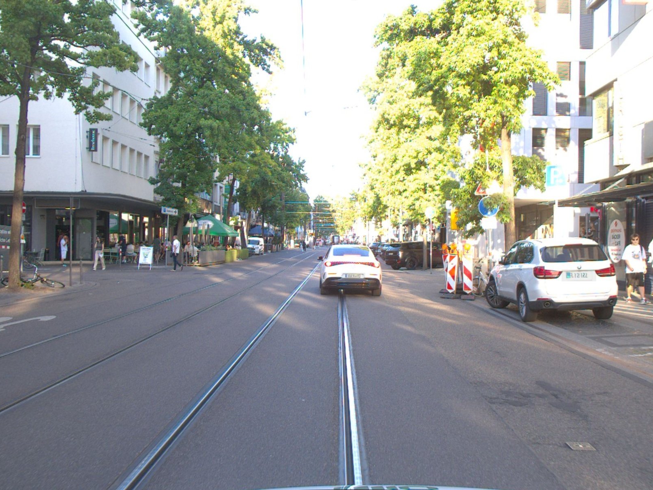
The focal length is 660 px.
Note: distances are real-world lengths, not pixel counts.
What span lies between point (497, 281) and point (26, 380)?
12.2m

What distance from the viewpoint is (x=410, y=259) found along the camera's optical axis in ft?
137

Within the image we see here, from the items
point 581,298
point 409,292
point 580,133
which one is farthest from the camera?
point 580,133

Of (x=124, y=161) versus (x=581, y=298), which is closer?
(x=581, y=298)

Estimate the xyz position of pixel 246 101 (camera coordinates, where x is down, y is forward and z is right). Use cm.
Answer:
(-779, 3776, -456)

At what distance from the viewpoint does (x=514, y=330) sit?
40.7ft

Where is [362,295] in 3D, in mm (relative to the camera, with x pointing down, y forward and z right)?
(1415, 19453, 1067)

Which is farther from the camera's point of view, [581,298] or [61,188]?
[61,188]

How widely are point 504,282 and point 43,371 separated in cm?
1127

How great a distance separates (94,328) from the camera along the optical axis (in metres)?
11.8

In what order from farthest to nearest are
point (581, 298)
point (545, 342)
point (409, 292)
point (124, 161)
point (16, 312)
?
point (124, 161) > point (409, 292) > point (16, 312) > point (581, 298) > point (545, 342)

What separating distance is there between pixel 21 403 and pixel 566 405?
5.26 m

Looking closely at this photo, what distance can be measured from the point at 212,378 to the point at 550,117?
31.7 m

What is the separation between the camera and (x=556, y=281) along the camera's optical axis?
13.5 metres

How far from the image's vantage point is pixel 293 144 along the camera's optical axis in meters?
72.2

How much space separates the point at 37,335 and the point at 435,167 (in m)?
31.8

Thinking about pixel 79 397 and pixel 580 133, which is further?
pixel 580 133

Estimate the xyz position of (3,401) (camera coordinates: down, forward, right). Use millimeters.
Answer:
(1423, 6413, -3074)

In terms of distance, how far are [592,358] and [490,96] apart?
1427 cm

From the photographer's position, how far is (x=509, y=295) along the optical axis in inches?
629

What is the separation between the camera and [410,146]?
39579 mm

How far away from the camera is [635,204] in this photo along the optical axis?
20.6 meters

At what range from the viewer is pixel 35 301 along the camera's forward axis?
17.5m
